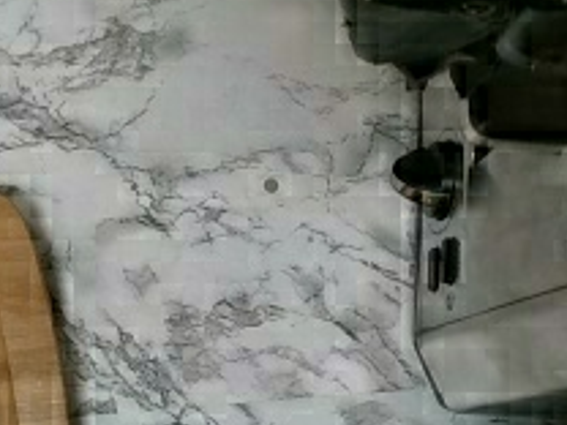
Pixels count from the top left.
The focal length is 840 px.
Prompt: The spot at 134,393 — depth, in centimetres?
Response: I'd estimate 31.5 centimetres.

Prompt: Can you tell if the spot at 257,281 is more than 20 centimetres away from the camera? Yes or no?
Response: Yes.

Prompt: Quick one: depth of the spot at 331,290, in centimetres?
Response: About 33.7 centimetres.

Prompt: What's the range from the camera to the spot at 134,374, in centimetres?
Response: 31.7 centimetres.

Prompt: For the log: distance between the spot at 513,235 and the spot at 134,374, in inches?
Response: Approximately 6.1 inches.

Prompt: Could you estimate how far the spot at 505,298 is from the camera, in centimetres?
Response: It's roughly 23.8 centimetres from the lens.

